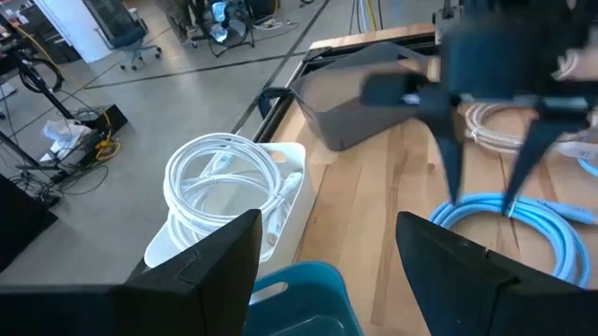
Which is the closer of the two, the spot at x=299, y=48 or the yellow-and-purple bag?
I don't see the yellow-and-purple bag anywhere in the frame.
At which pixel can you see the white bin, and how far away, in m?
x=224, y=182, 0.40 meters
Give the pixel coordinates of the teal bin.
x=299, y=289
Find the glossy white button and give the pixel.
No glossy white button in view, so I can't say.
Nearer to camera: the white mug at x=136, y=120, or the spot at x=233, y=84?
I don't see any white mug in this image.
